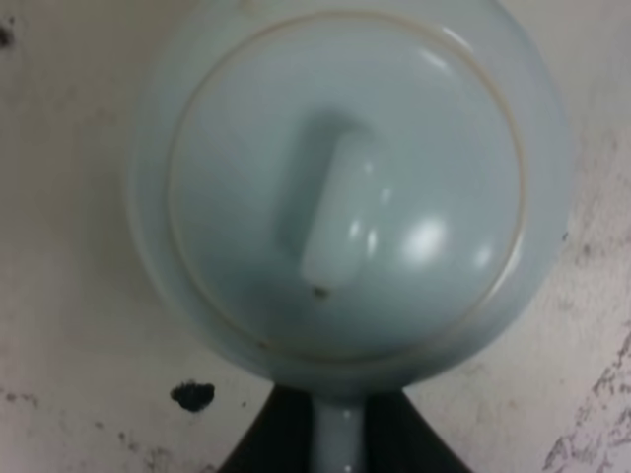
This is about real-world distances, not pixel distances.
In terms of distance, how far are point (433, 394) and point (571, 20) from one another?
10.2cm

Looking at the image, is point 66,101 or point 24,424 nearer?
point 66,101

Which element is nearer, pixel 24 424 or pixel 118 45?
pixel 118 45

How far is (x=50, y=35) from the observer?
0.149 m

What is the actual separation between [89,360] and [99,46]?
0.281 feet

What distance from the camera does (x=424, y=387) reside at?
0.168m

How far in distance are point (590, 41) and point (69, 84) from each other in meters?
0.127

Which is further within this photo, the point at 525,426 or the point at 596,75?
the point at 525,426

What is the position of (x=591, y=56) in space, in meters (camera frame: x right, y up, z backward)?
(0.065, 0.042, -0.143)

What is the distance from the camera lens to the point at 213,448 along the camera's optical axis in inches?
6.95

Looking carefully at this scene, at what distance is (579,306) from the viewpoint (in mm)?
159

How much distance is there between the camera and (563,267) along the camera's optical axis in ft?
0.515

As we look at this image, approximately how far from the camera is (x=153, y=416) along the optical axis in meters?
0.175

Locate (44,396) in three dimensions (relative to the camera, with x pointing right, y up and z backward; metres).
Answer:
(-0.078, -0.047, -0.175)

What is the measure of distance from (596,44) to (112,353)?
149 mm

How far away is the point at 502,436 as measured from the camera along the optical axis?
171 mm

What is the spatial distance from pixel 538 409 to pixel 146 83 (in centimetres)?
13.6

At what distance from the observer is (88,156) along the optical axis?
0.156m

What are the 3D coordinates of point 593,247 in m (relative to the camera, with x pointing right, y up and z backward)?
(0.071, -0.003, -0.155)

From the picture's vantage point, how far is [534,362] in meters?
0.164
